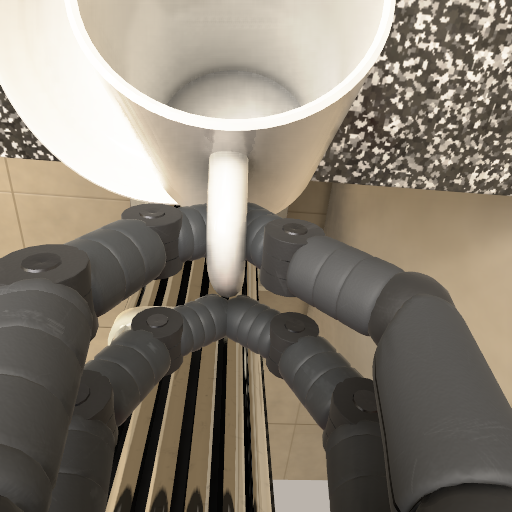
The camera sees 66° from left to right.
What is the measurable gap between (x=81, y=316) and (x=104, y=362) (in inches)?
1.56

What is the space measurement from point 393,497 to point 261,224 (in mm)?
72

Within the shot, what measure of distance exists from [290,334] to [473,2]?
0.314 meters

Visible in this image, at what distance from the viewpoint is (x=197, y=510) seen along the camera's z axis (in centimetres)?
38.0

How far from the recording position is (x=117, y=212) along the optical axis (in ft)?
4.386

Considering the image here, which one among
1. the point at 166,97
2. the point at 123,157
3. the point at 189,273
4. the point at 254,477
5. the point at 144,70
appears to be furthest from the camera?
the point at 189,273

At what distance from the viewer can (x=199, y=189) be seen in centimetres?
14.1

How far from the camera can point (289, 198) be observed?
17.1 cm

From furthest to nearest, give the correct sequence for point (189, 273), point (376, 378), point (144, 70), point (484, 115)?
1. point (189, 273)
2. point (484, 115)
3. point (144, 70)
4. point (376, 378)

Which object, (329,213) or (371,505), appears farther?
(329,213)

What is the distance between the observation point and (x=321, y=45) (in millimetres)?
153

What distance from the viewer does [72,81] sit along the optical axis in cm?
29.2

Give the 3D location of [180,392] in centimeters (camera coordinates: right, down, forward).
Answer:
(-9.7, 17.5, 50.3)

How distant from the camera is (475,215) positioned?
557 millimetres

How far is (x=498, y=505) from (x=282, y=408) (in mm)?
1936

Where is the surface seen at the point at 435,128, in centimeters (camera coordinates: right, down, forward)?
(15.5, -11.0, 33.8)

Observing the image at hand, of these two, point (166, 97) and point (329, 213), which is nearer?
point (166, 97)

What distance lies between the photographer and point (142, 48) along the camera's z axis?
5.93 inches

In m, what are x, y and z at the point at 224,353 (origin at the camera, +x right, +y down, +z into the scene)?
(-0.047, 0.145, 0.583)

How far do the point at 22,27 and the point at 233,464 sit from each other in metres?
0.434

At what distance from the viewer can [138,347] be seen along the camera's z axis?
0.368 feet

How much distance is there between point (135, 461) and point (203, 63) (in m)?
0.400
